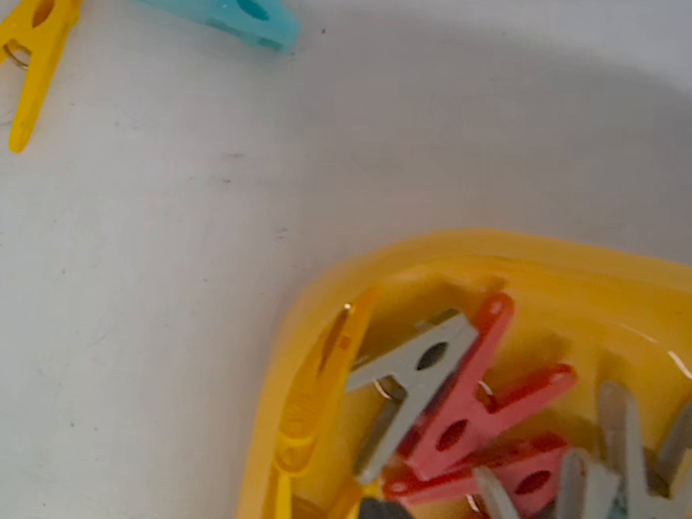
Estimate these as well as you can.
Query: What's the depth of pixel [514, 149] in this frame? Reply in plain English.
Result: Close to 0.233 meters.
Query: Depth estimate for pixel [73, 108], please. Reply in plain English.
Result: Roughly 0.194 meters.
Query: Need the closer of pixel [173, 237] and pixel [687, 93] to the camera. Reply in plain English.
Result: Pixel [173, 237] is closest.
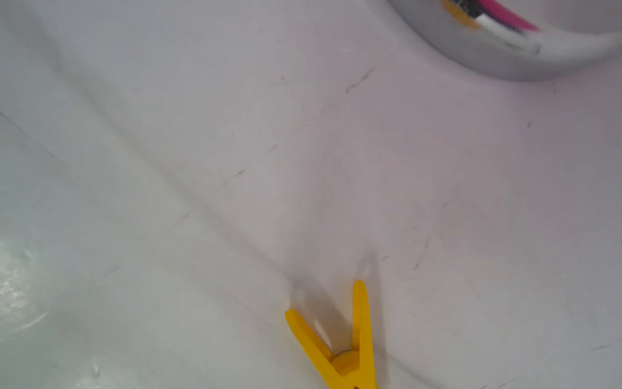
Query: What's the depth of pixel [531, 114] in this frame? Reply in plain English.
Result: Close to 0.136 meters.
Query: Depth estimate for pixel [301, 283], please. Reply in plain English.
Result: Roughly 0.127 meters.
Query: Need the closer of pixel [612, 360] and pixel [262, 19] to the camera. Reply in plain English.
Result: Pixel [262, 19] is closest.
